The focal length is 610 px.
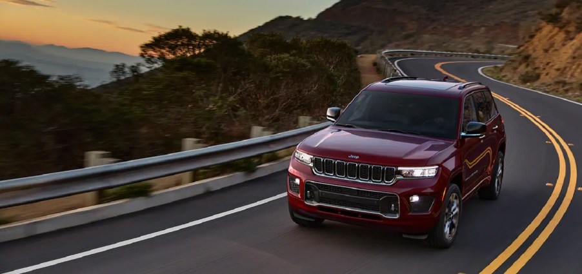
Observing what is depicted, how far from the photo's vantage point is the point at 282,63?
21.3 metres

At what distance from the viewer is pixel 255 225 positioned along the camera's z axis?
7.55m

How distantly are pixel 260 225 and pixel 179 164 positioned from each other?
1.86 metres

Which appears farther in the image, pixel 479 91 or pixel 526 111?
pixel 526 111

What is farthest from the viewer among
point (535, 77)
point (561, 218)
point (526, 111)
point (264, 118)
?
point (535, 77)

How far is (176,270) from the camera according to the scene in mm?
5844

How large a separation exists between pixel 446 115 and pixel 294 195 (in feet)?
7.29

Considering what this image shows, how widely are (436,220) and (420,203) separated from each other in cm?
31

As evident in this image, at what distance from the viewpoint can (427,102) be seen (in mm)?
7793

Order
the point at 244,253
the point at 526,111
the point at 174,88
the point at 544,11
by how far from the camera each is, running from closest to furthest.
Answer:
1. the point at 244,253
2. the point at 174,88
3. the point at 526,111
4. the point at 544,11

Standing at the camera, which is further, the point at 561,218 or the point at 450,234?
the point at 561,218

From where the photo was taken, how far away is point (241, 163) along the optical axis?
10.4 meters

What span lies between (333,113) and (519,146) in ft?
28.3

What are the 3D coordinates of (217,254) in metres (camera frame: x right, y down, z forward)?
(-0.77, 1.23, 6.35)

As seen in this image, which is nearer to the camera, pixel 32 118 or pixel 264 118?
pixel 32 118

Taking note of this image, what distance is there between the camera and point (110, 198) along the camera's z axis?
26.0ft

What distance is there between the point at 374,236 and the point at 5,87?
19.5ft

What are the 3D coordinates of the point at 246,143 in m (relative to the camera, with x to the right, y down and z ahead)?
(-0.74, 0.11, 10.19)

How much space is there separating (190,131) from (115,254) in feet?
22.2

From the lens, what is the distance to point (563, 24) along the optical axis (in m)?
41.4

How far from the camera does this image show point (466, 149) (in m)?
7.46

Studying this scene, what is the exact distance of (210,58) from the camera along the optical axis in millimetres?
18438

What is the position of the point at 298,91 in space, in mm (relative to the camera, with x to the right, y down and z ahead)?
(252, -1557, 20703)
